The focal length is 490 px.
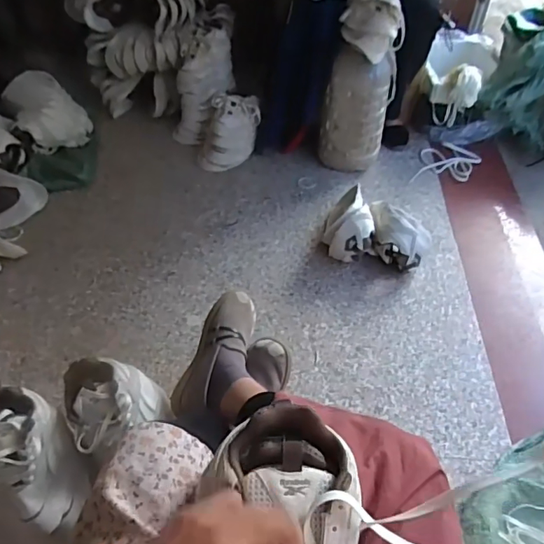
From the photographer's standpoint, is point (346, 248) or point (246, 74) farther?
point (246, 74)

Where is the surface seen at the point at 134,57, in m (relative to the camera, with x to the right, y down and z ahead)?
(-0.447, -0.695, 1.663)

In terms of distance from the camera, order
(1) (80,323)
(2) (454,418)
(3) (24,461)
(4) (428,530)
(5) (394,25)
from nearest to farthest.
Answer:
1. (4) (428,530)
2. (3) (24,461)
3. (2) (454,418)
4. (1) (80,323)
5. (5) (394,25)

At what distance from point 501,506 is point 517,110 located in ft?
4.192

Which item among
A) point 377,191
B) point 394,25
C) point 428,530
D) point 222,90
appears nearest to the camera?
point 428,530

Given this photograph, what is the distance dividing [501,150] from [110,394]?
1485mm

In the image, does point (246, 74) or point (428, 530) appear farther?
point (246, 74)

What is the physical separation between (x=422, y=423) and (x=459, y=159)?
0.953m

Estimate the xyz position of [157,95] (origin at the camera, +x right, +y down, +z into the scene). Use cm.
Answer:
(-38.4, -58.6, 170.1)

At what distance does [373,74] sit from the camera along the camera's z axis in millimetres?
1337

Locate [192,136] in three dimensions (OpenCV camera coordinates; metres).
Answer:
(-0.255, -0.431, 1.626)

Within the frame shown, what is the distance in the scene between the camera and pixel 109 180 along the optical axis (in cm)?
146.8

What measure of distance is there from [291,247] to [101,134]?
825 mm

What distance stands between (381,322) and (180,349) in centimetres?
45.0

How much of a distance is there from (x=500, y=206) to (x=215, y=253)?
83.3 cm

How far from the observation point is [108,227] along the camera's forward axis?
129.3 centimetres

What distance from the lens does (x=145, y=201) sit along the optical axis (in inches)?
54.77

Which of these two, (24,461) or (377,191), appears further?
(377,191)

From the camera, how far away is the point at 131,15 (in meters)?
1.759

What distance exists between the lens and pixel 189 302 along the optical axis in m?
1.127

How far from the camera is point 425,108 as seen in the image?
1.686 m

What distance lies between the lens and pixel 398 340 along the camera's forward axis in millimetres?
1069

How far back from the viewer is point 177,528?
11.69 inches
